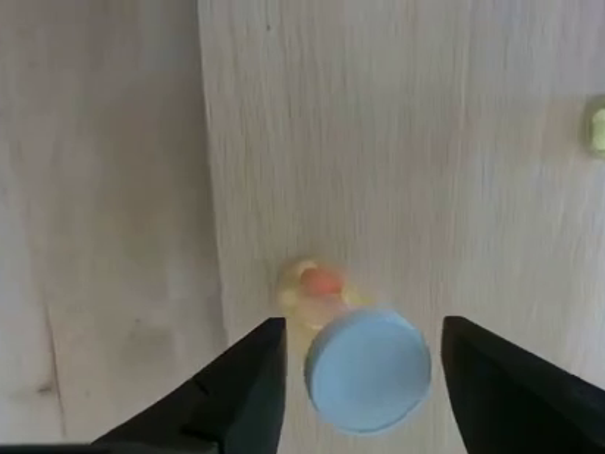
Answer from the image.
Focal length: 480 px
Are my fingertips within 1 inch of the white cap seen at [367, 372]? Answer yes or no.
Yes.

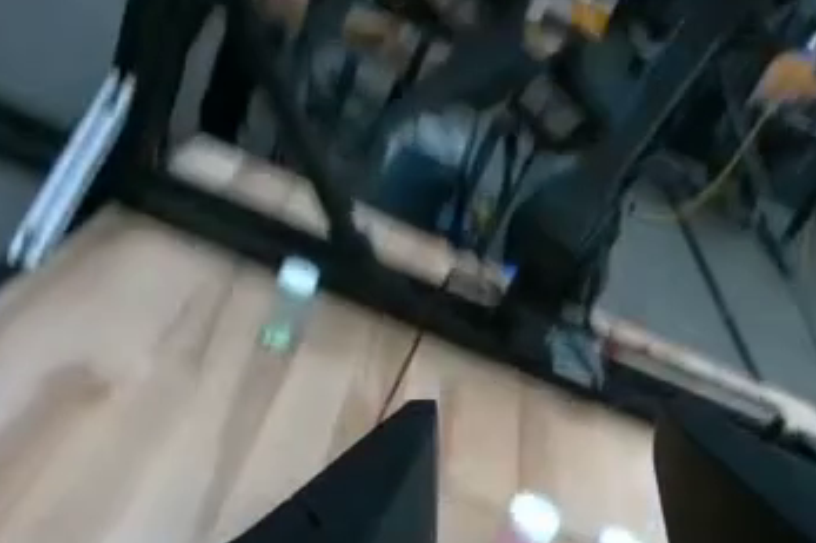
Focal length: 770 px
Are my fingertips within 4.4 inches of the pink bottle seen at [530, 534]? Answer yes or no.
No.

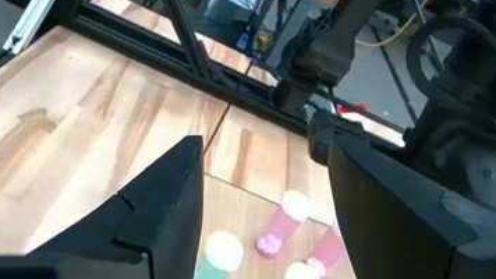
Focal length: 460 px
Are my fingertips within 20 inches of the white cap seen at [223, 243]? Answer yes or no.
Yes.

